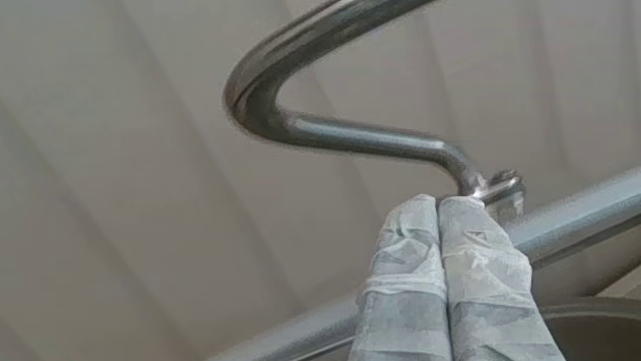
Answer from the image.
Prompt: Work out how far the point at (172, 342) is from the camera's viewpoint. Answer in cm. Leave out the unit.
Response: 39.7

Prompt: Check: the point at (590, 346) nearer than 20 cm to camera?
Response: no

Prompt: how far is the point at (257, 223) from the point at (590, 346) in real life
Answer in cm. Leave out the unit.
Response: 21.4

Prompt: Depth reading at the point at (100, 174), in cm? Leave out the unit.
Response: 34.3

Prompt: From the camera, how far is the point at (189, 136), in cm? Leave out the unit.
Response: 35.2

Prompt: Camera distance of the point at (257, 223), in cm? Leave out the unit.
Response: 38.7

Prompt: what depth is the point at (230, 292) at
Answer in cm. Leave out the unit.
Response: 39.8

